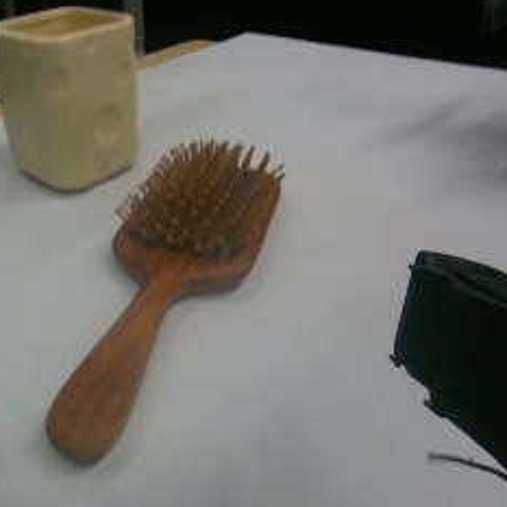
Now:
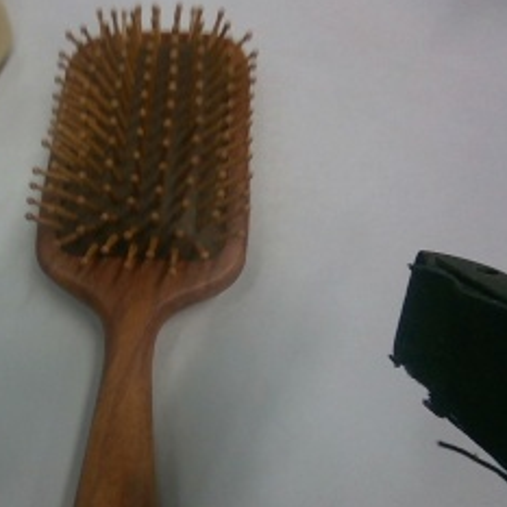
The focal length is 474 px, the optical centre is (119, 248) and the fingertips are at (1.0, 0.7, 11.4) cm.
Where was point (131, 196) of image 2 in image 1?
[182, 217]
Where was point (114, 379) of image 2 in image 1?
[131, 309]
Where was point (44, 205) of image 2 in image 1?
[129, 212]
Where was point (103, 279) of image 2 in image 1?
[151, 256]
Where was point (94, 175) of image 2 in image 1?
[164, 203]
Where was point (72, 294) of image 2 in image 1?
[126, 271]
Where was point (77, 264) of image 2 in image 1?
[137, 247]
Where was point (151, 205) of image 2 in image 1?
[194, 224]
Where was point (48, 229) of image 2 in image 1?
[126, 226]
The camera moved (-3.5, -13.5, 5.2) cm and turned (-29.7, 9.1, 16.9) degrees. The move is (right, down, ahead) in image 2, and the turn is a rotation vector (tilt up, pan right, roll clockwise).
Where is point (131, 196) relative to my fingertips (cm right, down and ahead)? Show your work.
Match in image 1: (182, 217)
Lens distortion: small
Corrected for the turn = (182, 217) rotated by (29.7, -9.1, -16.9) degrees = (55, -70)
Disparity in y = -70 - 196 = -266 px
Pixels from centre = -70 - 248 = -318 px
Depth = (focal length * move down - pixels from centre * move ahead) / disparity = (474 * (-13.5) - (-318) * 5.2) / (-266) = (-6399 - (-1653.6)) / (-266) = -4745.4 / (-266) = 17.8 cm
Right of the camera = (x - centre x) * depth / focal length = (131 - 119) * 17.8 / 474 = 0.5 cm
Down from the camera = (y - centre y) * depth / focal length = (196 - 248) * 17.8 / 474 = -2.0 cm
Offset = (right, down, depth) - fingertips = (0.5, -2.0, 17.8) - (1.0, 0.7, 11.4) = (-0.5, -2.7, 6.4) cm
Between the fingers? no
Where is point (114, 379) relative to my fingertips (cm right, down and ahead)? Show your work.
Match in image 1: (131, 309)
Lens distortion: small
Corrected for the turn = (131, 309) rotated by (29.7, -9.1, -16.9) degrees = (33, 61)
Disparity in y = 61 - 379 = -318 px
Pixels from centre = 61 - 248 = -187 px
Depth = (focal length * move down - pixels from centre * move ahead) / disparity = (474 * (-13.5) - (-187) * 5.2) / (-318) = (-6399 - (-972.4)) / (-318) = -5426.6 / (-318) = 17.1 cm
Right of the camera = (x - centre x) * depth / focal length = (114 - 119) * 17.1 / 474 = -0.2 cm
Down from the camera = (y - centre y) * depth / focal length = (379 - 248) * 17.1 / 474 = 4.7 cm
Offset = (right, down, depth) - fingertips = (-0.2, 4.7, 17.1) - (1.0, 0.7, 11.4) = (-1.2, 4.0, 5.7) cm
Between the fingers? no
